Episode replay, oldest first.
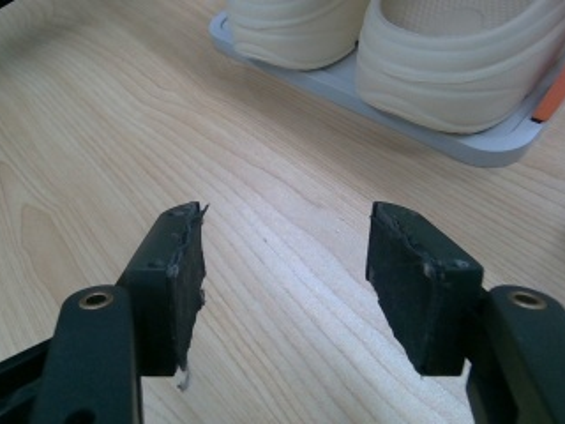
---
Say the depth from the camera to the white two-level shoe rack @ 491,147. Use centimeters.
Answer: 19.5
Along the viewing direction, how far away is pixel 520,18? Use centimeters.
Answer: 16.4
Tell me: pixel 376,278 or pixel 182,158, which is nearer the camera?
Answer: pixel 376,278
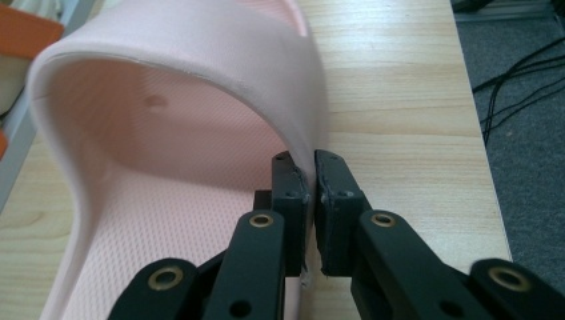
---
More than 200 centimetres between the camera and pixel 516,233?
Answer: no
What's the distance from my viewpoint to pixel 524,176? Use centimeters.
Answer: 86.5
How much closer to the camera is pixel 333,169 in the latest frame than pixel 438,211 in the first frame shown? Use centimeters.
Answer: 10.5
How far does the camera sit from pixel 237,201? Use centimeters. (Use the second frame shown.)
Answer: 15.5
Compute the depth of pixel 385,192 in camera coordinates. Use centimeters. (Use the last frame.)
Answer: 14.8
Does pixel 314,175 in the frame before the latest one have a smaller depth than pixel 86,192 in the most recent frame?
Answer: no
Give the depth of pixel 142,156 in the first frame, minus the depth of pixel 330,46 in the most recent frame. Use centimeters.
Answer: 5.2
